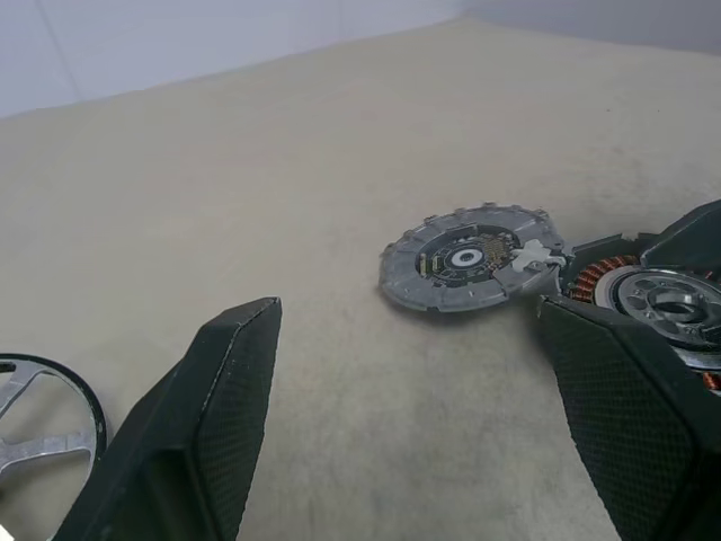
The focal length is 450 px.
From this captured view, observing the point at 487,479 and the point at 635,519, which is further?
the point at 487,479

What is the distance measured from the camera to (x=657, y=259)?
0.196 m

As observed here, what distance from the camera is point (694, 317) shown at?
17.5cm

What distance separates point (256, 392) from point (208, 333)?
15 mm

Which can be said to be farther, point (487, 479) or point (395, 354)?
point (395, 354)

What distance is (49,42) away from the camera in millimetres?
508

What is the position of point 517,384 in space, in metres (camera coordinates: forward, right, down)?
(0.184, 0.065, 0.047)

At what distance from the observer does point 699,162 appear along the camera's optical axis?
1.027ft

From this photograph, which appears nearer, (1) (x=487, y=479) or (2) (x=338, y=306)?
(1) (x=487, y=479)

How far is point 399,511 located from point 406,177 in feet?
0.776

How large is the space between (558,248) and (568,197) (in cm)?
9.8

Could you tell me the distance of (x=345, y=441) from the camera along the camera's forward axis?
0.169 metres

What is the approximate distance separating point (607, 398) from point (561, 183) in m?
0.262

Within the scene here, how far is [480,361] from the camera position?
194mm

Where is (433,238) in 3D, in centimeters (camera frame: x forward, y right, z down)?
(25.3, 4.1, -1.9)

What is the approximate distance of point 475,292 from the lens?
20.3cm

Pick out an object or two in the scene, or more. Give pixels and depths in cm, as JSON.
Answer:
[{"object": "rotor", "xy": [34, 450], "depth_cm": 16.7}]

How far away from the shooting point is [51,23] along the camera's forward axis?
50.1cm
